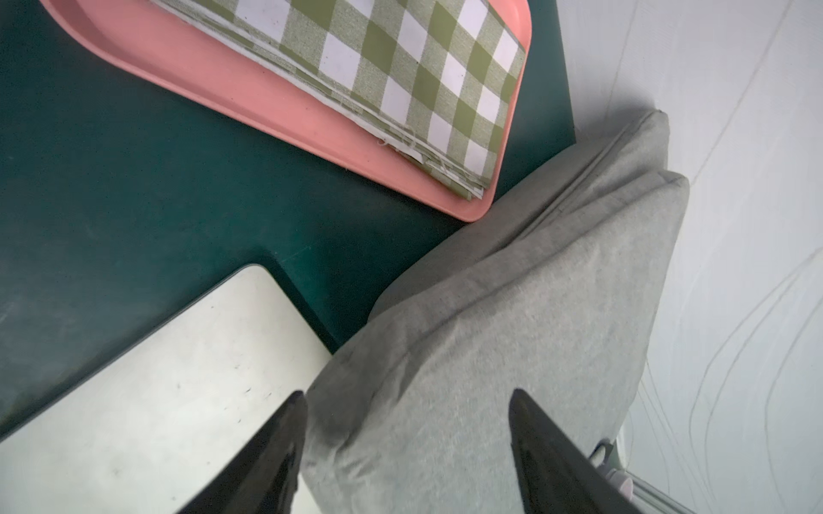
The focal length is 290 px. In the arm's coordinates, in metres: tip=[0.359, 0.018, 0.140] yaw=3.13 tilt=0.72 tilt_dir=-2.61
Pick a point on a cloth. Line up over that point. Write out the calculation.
Cloth: pixel (416, 67)
Where the gripper would land: (301, 314)
Offset right in the image ~ 0.094 m
Offset up in the image ~ 0.167 m
Image right, in the arm's axes = (cos(yaw), sin(yaw)) = (cos(3.13), sin(3.13)) = (-1.000, 0.012)
Image up, in the arm's axes = (-sin(yaw), cos(yaw)) = (-0.012, -1.000)
Move = offset right * image right + offset up * image up = 0.094 * (-1.000, 0.012) + 0.167 * (-0.012, -1.000) = (-0.096, -0.166) m
Target = tip + move = (0.359, 0.018) + (-0.096, -0.166) = (0.263, -0.148) m
Distance to move = sqrt((-0.096)**2 + (-0.166)**2) = 0.192 m
Already lined up (within 0.02 m)? 0.192 >= 0.02, so no
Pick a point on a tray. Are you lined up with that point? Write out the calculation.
Tray: pixel (150, 43)
Where the gripper would land: (301, 314)
Offset right in the image ~ -0.064 m
Offset up in the image ~ 0.140 m
Image right, in the arm's axes = (cos(yaw), sin(yaw)) = (cos(3.13), sin(3.13)) = (-1.000, 0.012)
Image up, in the arm's axes = (-sin(yaw), cos(yaw)) = (-0.012, -1.000)
Move = offset right * image right + offset up * image up = -0.064 * (-1.000, 0.012) + 0.140 * (-0.012, -1.000) = (0.062, -0.141) m
Target = tip + move = (0.359, 0.018) + (0.062, -0.141) = (0.421, -0.123) m
Distance to move = sqrt(0.062**2 + (-0.141)**2) = 0.154 m
Lined up (within 0.02 m)? 0.154 >= 0.02, so no
